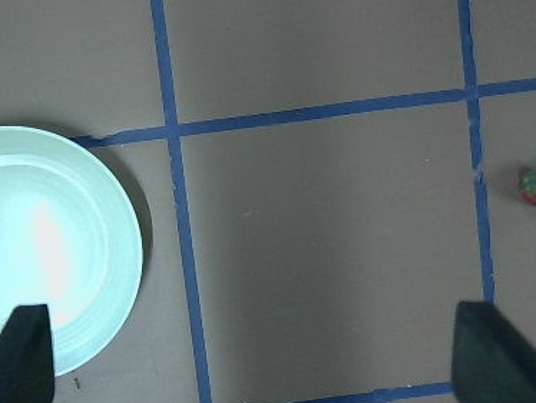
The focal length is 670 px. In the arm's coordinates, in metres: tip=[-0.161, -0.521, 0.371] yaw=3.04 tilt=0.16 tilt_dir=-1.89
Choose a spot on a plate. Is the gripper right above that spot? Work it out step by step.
Plate: pixel (9, 218)
Spot straight below the gripper: (213, 180)
Error right in the picture ≈ -0.159 m
Error up in the picture ≈ -0.027 m
Picture right, in the arm's axes = (cos(yaw), sin(yaw)) = (cos(3.04), sin(3.04)) = (-0.995, 0.101)
Picture up, in the arm's axes = (-sin(yaw), cos(yaw)) = (-0.101, -0.995)
Move = error right × picture right + error up × picture up = -0.159 × (-0.995, 0.101) + (-0.027) × (-0.101, -0.995) = (0.161, 0.011) m
Goal = tip + move = (-0.161, -0.521) + (0.161, 0.011) = (0.000, -0.510) m
Distance to move = √(0.161² + 0.011²) = 0.161 m
Lined up (within 0.02 m)? 0.161 ≥ 0.02, so no
